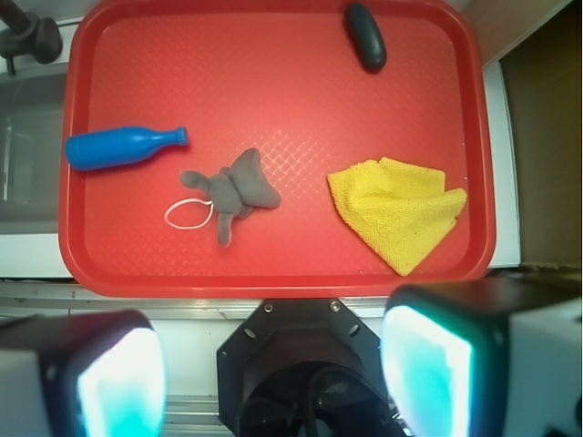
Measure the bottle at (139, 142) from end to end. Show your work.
Real size ≈ 11.2 cm
Edge pixels: (67, 155), (186, 135)
Apparent size = √((186 − 67)² + (155 − 135)²) = 121 px
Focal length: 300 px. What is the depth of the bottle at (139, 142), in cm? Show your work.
Distance from the camera = focal length × real size ÷ apparent size = 300 × 11.2 ÷ 121 = 27.8 cm
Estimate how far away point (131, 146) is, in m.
0.26
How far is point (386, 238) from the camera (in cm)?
28.3
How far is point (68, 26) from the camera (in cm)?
29.6
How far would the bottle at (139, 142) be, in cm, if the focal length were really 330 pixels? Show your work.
Distance from the camera = focal length × real size ÷ apparent size = 330 × 11.2 ÷ 121 = 30.5 cm
